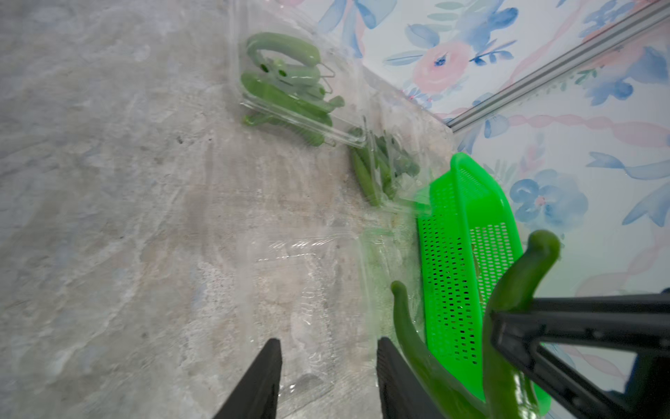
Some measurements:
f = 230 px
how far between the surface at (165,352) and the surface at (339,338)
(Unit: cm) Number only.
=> 16.9
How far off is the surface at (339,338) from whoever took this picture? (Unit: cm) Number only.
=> 27.0
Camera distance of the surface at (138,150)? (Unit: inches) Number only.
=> 7.7
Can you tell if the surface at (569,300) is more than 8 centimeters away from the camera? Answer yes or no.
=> yes
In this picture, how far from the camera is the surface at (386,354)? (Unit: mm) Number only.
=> 82
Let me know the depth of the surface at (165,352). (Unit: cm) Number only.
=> 17.3
